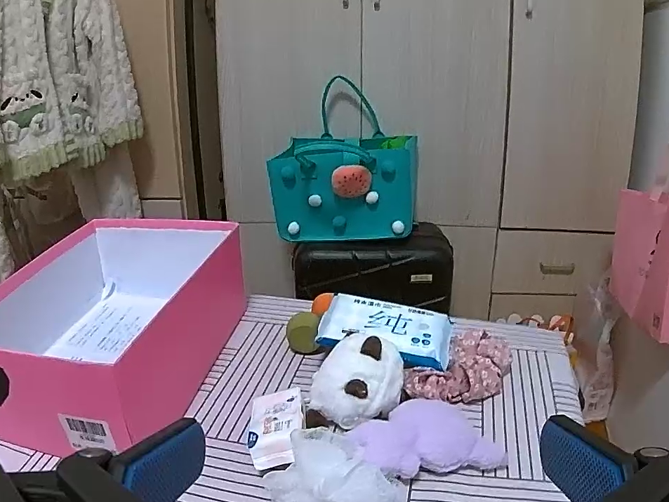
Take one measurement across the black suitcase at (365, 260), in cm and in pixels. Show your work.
Real size ≈ 34.4 cm
Endpoints: (294, 253), (452, 269)
Size in the image = √((452 - 294)² + (269 - 253)²) = 159 px
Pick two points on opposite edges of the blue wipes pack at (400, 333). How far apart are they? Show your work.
Real size ≈ 12.6 cm
Endpoints: (321, 317), (449, 344)
Size in the image = √((449 - 321)² + (344 - 317)²) = 131 px
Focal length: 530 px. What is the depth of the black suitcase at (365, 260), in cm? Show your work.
Depth = focal length × real size / size in the image = 530 × 34.4 / 159 = 114.7 cm
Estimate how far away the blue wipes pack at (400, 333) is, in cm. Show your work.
Depth = focal length × real size / size in the image = 530 × 12.6 / 131 = 51.0 cm
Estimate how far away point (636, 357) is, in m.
1.145
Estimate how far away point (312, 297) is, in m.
1.143
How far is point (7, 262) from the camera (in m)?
0.990
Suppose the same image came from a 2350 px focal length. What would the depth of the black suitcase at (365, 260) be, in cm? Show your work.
Depth = focal length × real size / size in the image = 2350 × 34.4 / 159 = 508.4 cm
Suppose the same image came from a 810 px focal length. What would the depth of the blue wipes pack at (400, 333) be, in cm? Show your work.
Depth = focal length × real size / size in the image = 810 × 12.6 / 131 = 77.9 cm
